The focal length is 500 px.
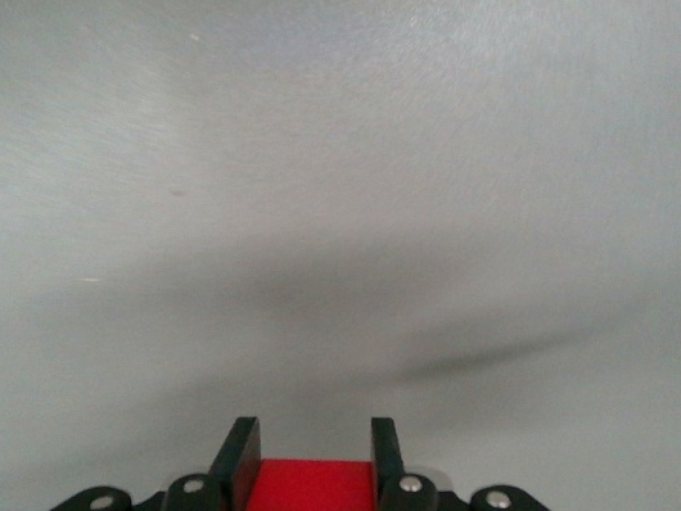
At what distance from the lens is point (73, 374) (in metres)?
0.235

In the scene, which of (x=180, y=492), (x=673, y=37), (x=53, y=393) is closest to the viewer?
(x=180, y=492)

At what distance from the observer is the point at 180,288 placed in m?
0.221

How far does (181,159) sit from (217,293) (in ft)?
0.194

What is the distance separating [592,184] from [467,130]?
0.055 metres

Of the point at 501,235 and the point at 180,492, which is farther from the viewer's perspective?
the point at 501,235

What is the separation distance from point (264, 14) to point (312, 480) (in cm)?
16.7

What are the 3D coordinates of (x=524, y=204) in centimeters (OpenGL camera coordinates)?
(7.5, 2.0, -20.3)

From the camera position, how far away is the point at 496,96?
0.638 feet

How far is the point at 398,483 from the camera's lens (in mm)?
114

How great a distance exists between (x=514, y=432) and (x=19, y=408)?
24.1 cm

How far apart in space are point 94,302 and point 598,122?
22.7 centimetres

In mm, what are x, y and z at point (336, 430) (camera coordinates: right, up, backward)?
(-2, -83, -233)

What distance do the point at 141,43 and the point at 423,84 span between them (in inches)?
4.40

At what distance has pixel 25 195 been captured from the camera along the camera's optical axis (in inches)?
8.49

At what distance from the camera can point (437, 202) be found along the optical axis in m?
0.205

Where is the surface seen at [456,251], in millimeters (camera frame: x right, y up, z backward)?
(49, 2, -209)

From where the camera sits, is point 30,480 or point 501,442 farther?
point 30,480

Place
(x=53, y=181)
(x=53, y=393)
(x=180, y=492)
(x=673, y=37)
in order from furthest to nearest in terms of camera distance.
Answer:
(x=53, y=393) > (x=53, y=181) > (x=673, y=37) > (x=180, y=492)

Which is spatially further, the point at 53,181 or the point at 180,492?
the point at 53,181

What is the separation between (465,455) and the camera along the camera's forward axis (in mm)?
231

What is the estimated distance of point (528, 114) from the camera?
195 mm

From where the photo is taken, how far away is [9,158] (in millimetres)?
212
